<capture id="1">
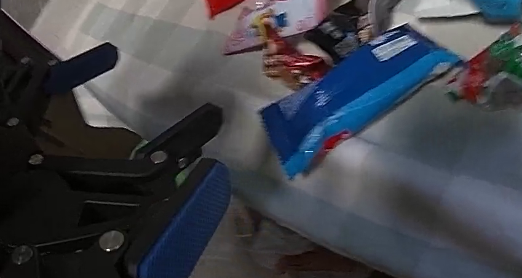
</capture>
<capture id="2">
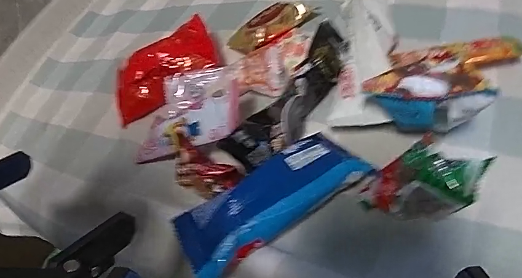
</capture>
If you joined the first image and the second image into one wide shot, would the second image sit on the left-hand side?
no

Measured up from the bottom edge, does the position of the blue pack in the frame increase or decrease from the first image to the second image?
decrease

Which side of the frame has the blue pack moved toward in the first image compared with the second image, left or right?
right

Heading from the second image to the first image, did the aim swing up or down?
down

